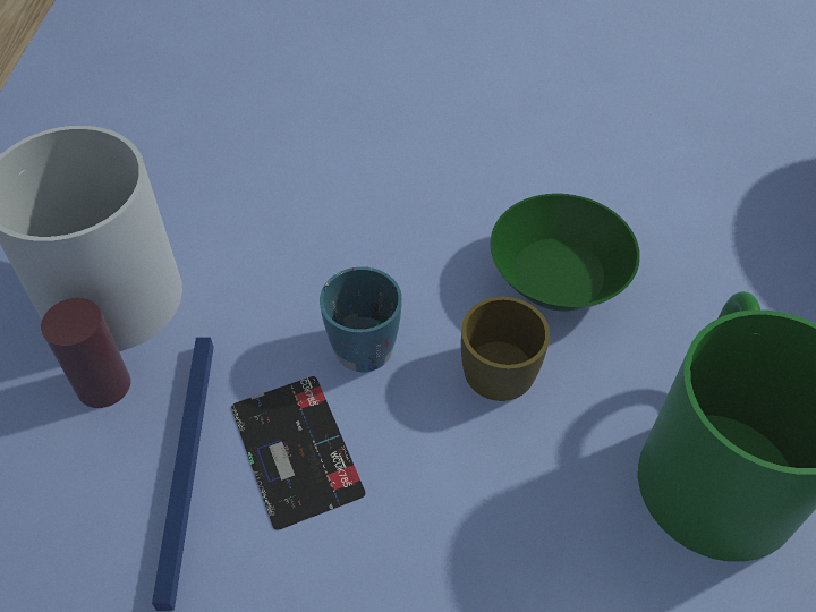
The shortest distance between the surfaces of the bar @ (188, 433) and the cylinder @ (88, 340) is 0.038 meters.
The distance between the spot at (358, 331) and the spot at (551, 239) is 0.172 meters.
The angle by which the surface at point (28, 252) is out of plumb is 0°.
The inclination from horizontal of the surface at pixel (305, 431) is 0°.
